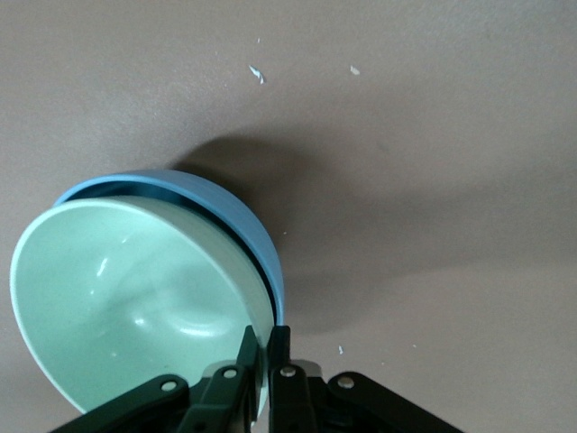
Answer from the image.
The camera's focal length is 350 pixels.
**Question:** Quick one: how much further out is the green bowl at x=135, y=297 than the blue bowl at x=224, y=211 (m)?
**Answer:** Approximately 0.039 metres

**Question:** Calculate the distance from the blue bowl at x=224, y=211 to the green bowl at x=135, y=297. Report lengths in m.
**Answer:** Approximately 0.084 metres

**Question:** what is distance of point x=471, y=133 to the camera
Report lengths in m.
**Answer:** Approximately 0.165 metres

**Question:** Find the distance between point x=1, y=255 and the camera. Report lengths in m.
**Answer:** Approximately 0.274 metres

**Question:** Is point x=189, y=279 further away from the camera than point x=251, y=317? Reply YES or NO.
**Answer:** YES

